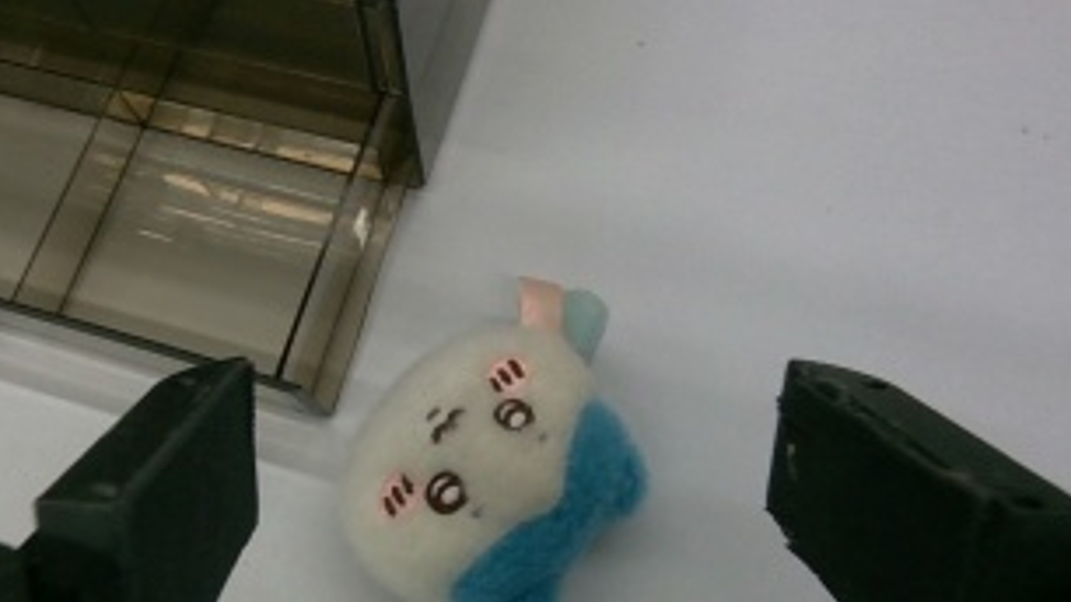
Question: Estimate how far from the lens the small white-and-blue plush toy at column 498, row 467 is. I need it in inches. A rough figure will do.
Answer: 6 in

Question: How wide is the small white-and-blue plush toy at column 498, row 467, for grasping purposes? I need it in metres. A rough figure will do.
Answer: 0.05 m

